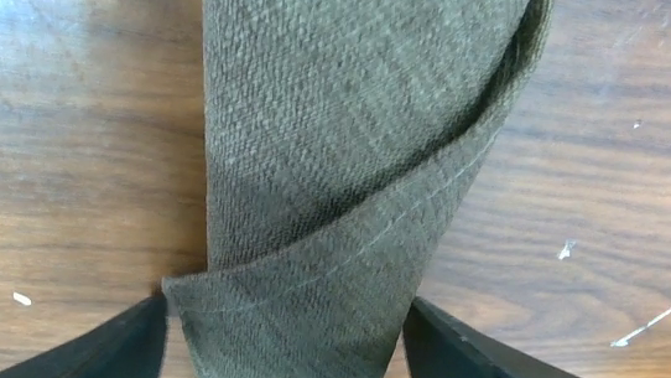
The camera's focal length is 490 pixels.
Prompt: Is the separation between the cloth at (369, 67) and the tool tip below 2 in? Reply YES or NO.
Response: NO

